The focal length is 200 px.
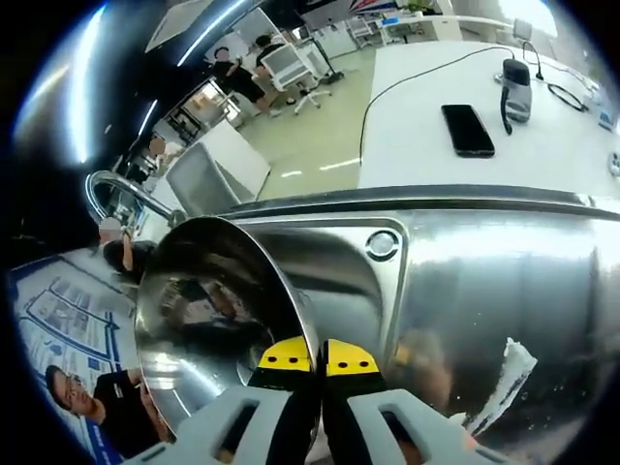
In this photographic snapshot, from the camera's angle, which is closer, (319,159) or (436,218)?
(436,218)

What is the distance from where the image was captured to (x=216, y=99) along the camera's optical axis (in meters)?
3.332

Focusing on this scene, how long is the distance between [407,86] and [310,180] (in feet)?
4.307

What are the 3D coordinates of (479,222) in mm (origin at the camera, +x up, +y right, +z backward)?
(15, 157, -159)

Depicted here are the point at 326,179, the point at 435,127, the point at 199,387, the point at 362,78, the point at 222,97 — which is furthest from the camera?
the point at 222,97

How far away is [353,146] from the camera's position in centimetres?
160.3

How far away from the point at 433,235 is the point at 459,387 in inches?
5.74

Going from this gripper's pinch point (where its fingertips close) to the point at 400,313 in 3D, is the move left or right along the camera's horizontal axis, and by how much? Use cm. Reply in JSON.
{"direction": "right", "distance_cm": 5.9}

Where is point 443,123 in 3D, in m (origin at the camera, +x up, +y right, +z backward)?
(0.215, 0.230, -0.291)

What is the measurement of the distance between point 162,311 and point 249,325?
0.102 m

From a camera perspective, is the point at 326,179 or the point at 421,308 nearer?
the point at 421,308

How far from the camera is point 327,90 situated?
2426mm

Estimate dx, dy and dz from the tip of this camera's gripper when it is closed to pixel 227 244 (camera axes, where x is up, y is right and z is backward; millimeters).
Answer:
(50, -82, -16)

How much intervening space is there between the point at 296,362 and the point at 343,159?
1676 millimetres

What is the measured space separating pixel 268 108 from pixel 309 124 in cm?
146.9

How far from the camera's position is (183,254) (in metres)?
0.154

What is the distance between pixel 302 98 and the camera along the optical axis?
2.620 m

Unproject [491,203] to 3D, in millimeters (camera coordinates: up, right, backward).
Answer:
(36, 178, -157)

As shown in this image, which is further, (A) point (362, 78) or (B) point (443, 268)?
(A) point (362, 78)

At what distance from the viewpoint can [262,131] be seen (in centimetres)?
275.9

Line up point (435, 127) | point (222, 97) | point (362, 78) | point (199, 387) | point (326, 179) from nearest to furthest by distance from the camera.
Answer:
1. point (199, 387)
2. point (435, 127)
3. point (326, 179)
4. point (362, 78)
5. point (222, 97)

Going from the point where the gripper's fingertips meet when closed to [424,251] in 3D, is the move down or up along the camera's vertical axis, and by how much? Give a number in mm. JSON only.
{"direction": "up", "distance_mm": 42}

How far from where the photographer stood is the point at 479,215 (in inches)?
6.36

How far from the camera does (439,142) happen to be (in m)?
0.272

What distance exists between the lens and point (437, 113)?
1.014ft

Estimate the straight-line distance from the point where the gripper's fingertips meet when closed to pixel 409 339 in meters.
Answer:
0.075

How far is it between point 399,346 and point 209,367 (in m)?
0.179
